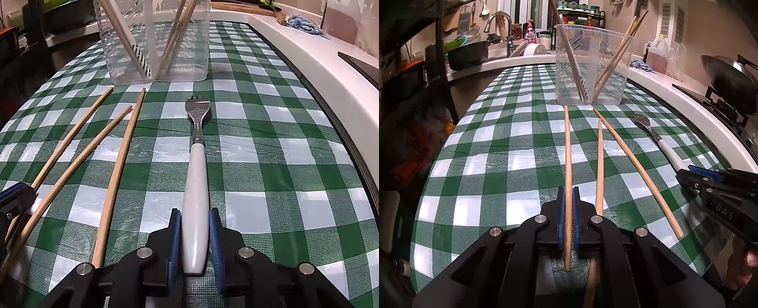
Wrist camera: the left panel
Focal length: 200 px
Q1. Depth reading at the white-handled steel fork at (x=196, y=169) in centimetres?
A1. 14.3 cm.

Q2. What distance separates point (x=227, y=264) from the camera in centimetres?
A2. 7.2 cm.

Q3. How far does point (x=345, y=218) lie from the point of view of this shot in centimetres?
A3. 11.6 cm.

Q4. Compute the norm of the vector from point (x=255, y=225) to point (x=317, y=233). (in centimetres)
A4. 4.9 cm.

